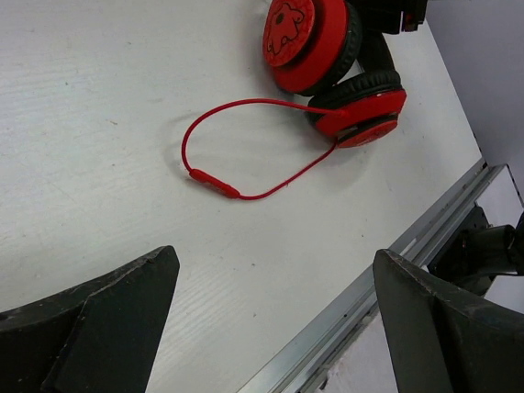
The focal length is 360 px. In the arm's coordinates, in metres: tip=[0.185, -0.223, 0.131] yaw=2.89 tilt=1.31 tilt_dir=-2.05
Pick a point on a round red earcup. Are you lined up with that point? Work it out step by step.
Round red earcup: pixel (292, 15)
Where the gripper would land if it went straight down: (163, 286)
Offset right in the picture ≈ 0.056 m
Offset up in the picture ≈ 0.220 m
Picture right, in the arm's axes = (cos(yaw), sin(yaw)) = (cos(2.89), sin(2.89)) = (-0.969, 0.249)
Picture up, in the arm's axes = (-sin(yaw), cos(yaw)) = (-0.249, -0.969)
Move = offset right × picture right + offset up × picture up = 0.056 × (-0.969, 0.249) + 0.220 × (-0.249, -0.969) = (-0.109, -0.199) m
New position = tip + move = (0.185, -0.223) + (-0.109, -0.199) = (0.076, -0.422) m
Length of the move = √((-0.109)² + (-0.199)²) = 0.227 m
Lined up (within 0.02 m)? 0.227 ≥ 0.02, so no
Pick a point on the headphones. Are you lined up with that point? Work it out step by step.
Headphones: pixel (315, 37)
Where the gripper would land if it went straight down: (163, 286)
Offset right in the picture ≈ 0.071 m
Offset up in the picture ≈ 0.198 m
Picture right, in the arm's axes = (cos(yaw), sin(yaw)) = (cos(2.89), sin(2.89)) = (-0.969, 0.249)
Picture up, in the arm's axes = (-sin(yaw), cos(yaw)) = (-0.249, -0.969)
Move = offset right × picture right + offset up × picture up = 0.071 × (-0.969, 0.249) + 0.198 × (-0.249, -0.969) = (-0.118, -0.174) m
New position = tip + move = (0.185, -0.223) + (-0.118, -0.174) = (0.067, -0.397) m
Length of the move = √((-0.118)² + (-0.174)²) = 0.210 m
Lined up (within 0.02 m)? 0.210 ≥ 0.02, so no
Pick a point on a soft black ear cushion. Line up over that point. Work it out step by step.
Soft black ear cushion: pixel (351, 46)
Where the gripper would land if it went straight down: (163, 286)
Offset right in the picture ≈ 0.096 m
Offset up in the picture ≈ 0.192 m
Picture right, in the arm's axes = (cos(yaw), sin(yaw)) = (cos(2.89), sin(2.89)) = (-0.969, 0.249)
Picture up, in the arm's axes = (-sin(yaw), cos(yaw)) = (-0.249, -0.969)
Move = offset right × picture right + offset up × picture up = 0.096 × (-0.969, 0.249) + 0.192 × (-0.249, -0.969) = (-0.141, -0.162) m
New position = tip + move = (0.185, -0.223) + (-0.141, -0.162) = (0.044, -0.385) m
Length of the move = √((-0.141)² + (-0.162)²) = 0.215 m
Lined up before moving (within 0.02 m)? 0.215 ≥ 0.02, so no
